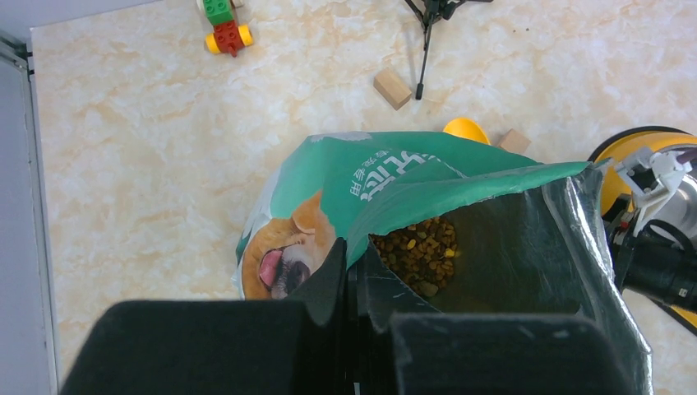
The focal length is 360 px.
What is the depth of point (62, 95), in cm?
51.3
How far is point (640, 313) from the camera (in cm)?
44.7
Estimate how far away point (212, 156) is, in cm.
49.3
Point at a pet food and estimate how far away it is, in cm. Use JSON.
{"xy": [426, 257], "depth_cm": 21.2}
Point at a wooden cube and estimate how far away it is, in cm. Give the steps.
Location: (388, 82)
Edge pixels: (378, 73), (405, 102)
Size in the image = √((405 - 378)² + (102 - 73)²) = 40 px
Actual size ≈ 5.4 cm
Distance from the camera = focal length × actual size / size in the image = 360 × 5.4 / 40 = 48.6 cm
